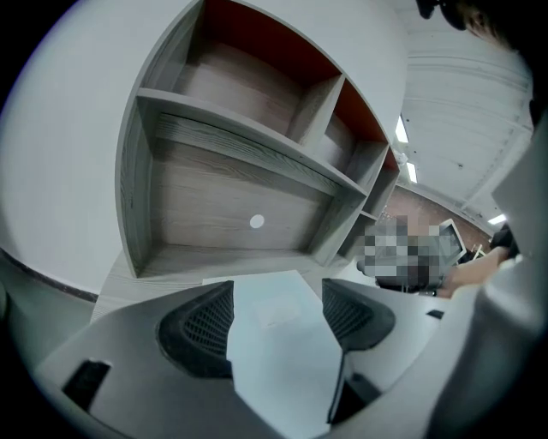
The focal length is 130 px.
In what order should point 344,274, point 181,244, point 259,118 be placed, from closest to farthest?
point 259,118 < point 181,244 < point 344,274

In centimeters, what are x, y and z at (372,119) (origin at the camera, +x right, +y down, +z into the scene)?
(28.4, -29.0, 27.0)

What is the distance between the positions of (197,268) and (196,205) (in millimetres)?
165

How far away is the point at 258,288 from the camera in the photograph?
24.9cm

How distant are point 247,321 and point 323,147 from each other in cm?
50.3

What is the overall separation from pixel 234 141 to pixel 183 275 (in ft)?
1.098

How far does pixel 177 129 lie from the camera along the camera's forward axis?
0.200 m

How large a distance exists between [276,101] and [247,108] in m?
0.080

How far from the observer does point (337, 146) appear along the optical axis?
412mm

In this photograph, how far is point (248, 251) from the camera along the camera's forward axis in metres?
0.443

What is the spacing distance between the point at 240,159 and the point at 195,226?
221 millimetres

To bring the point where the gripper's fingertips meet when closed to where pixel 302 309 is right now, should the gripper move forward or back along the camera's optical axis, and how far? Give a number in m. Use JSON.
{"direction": "forward", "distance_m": 0.125}

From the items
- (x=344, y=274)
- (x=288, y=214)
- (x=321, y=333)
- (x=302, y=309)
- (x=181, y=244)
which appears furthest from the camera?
(x=344, y=274)

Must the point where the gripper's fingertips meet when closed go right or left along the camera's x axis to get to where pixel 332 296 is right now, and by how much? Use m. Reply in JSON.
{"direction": "right", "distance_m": 0.029}

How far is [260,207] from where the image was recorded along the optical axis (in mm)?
401

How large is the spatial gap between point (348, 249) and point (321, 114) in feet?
2.247

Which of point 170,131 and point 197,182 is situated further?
point 197,182

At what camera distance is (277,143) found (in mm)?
221

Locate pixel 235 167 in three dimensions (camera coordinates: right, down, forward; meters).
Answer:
(-0.104, -0.129, 0.309)

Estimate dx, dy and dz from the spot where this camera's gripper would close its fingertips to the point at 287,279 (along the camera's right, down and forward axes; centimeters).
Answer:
(2.0, 10.0, 19.4)

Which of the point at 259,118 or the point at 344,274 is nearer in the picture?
the point at 259,118

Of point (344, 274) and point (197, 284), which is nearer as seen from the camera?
point (197, 284)

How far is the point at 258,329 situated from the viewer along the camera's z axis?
16.9 centimetres

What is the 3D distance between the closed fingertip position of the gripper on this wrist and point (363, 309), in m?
0.072

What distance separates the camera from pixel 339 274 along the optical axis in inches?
19.92

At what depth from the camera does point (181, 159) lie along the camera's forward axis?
0.796ft

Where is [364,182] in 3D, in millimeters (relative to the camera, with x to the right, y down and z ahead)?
(327, -134, 416)
